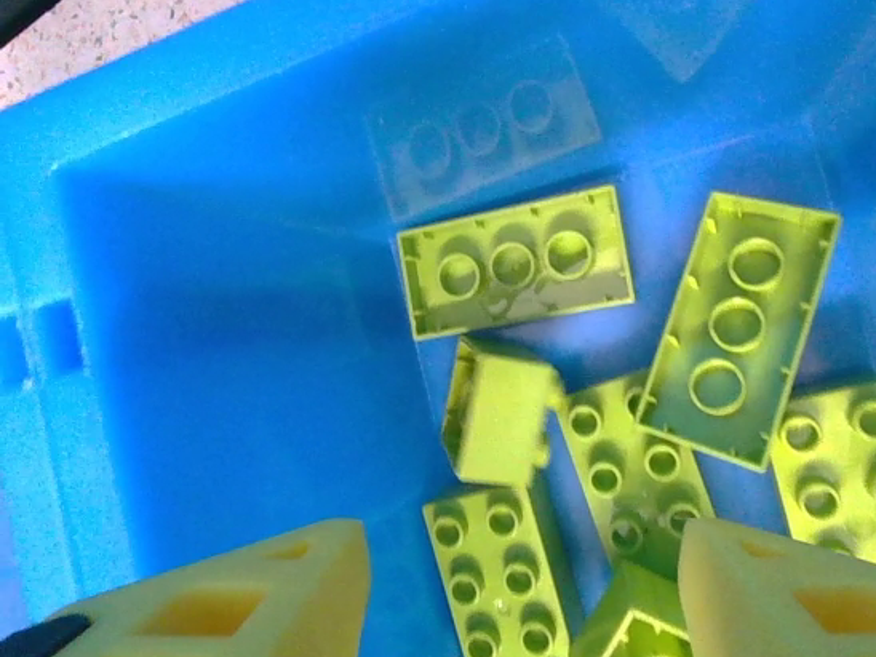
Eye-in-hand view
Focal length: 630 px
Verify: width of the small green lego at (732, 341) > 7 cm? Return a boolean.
False
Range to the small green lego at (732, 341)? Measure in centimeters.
15.1 cm
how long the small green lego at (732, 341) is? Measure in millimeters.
62 mm
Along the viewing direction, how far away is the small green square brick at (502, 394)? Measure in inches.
6.1 in
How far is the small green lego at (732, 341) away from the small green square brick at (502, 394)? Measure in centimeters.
5.7 cm
